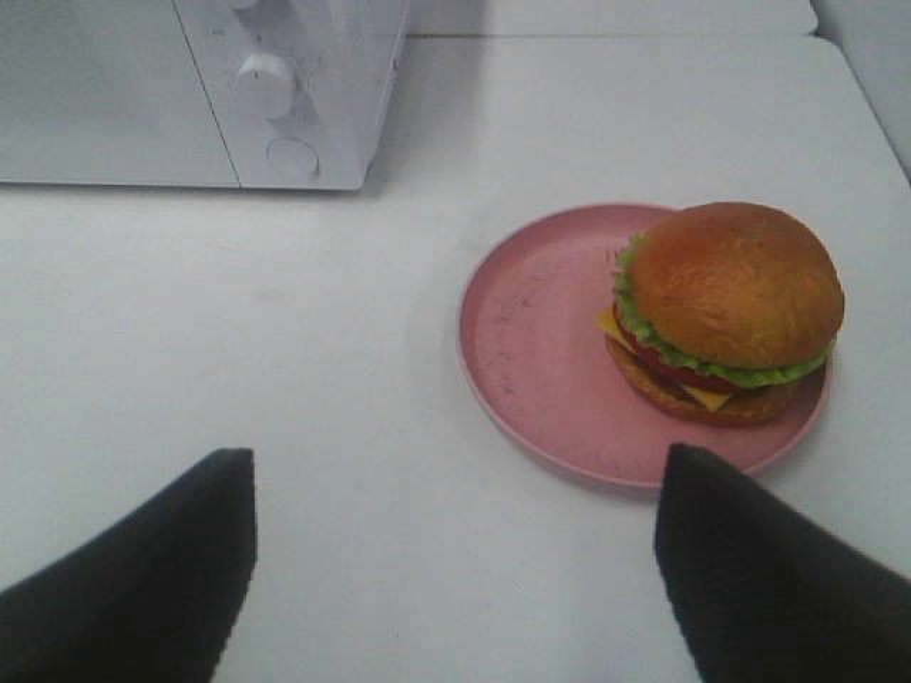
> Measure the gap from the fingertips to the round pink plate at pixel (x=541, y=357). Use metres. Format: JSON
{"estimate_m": 0.318}
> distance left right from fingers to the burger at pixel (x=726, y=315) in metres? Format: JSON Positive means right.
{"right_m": 0.135}
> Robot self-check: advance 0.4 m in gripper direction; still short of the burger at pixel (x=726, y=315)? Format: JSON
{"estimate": false}
